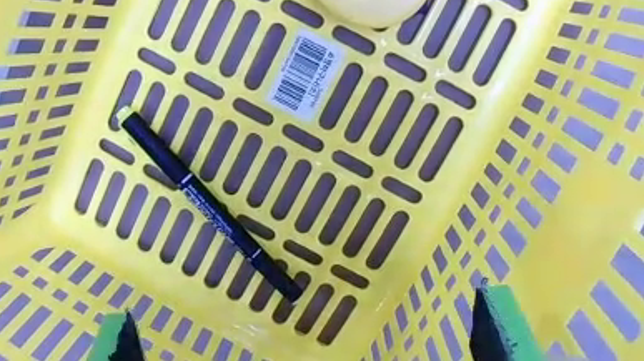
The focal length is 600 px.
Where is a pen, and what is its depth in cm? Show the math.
Pixel: (128, 120)
Opposite edges: (120, 110), (296, 299)
Apparent size = sqrt((296 - 120)**2 + (299 - 110)**2) = 258 px
True size ~ 13.4 cm
Depth = focal length * true size / apparent size = 600 * 13.4 / 258 = 31.2 cm
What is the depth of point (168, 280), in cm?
32.1
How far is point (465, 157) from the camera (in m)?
0.282
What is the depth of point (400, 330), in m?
0.273
